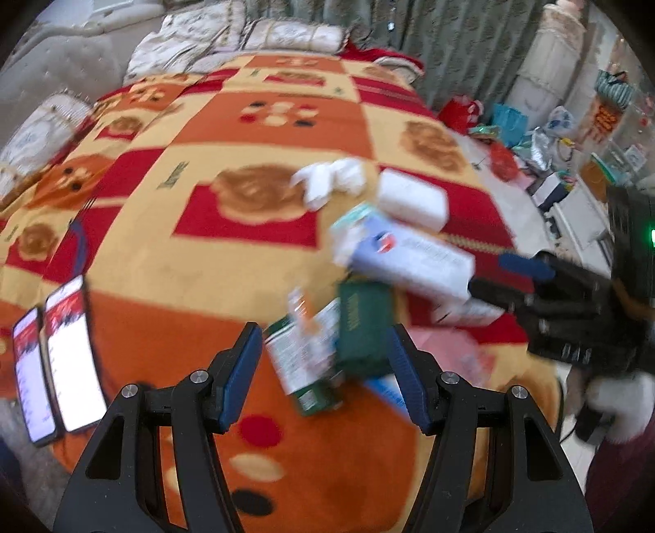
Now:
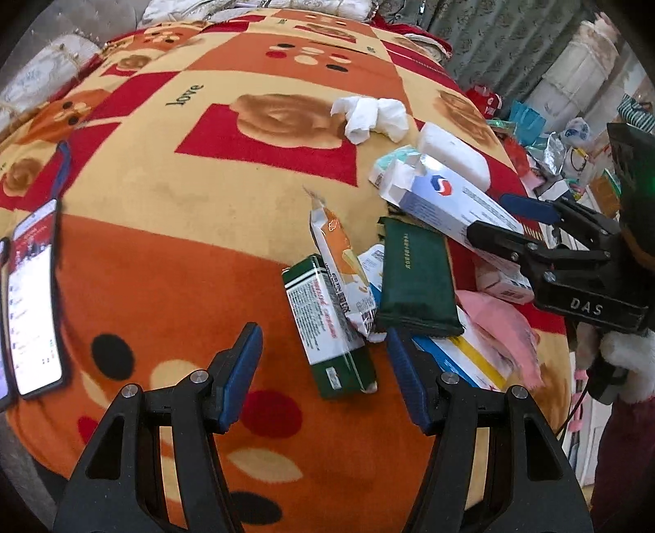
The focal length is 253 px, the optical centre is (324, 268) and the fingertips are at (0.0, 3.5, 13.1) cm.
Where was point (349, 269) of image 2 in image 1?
[313, 328]
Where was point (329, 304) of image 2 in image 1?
[299, 350]
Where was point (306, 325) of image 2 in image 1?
[281, 367]
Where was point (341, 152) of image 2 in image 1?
[304, 220]
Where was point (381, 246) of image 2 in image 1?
[339, 301]
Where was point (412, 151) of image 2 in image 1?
[366, 208]
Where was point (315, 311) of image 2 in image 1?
[289, 356]
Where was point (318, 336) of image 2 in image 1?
[293, 373]
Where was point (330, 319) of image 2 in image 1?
[298, 362]
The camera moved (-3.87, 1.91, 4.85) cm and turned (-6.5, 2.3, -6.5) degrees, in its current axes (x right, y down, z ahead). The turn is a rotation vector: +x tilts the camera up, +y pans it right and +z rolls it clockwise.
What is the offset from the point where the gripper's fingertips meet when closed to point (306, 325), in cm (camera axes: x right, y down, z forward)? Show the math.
Match in image 1: (281, 367)
Lens distortion: too large to triangulate
Estimated depth ~ 13.0 cm
Right of the camera = (x - centre x) * depth / focal length = (306 - 324) * 13.0 / 253 = -0.9 cm
Down from the camera = (y - centre y) * depth / focal length = (325 - 268) * 13.0 / 253 = 2.9 cm
From the fingertips = (right, down, depth) - fingertips = (-0.9, 2.9, 13.0) - (0.0, 3.5, 13.1) = (-0.9, -0.6, -0.1) cm
If I closed now, would that point be between the fingertips? yes
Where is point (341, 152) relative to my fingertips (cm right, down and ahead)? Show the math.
Match in image 1: (304, 220)
Lens distortion: small
Without the rotation = (304, 220) rotated by (6.5, -2.3, 6.5) degrees = (300, 187)
Parallax in x = 300 - 341 = -41 px
Pixels from centre = 300 - 324 = -24 px
Depth = (focal length * move right - pixels from centre * move ahead) / parallax = (253 * (-3.87) - (-24) * 4.85) / (-41) = (-979.11 - (-116.4)) / (-41) = -862.71 / (-41) = 21.0 cm
Right of the camera ~ 1.5 cm
Down from the camera ~ -10.4 cm
From the fingertips = (right, down, depth) - fingertips = (1.5, -10.4, 21.0) - (0.0, 3.5, 13.1) = (1.5, -13.9, 7.9) cm
If I closed now, would that point be between the fingertips? no
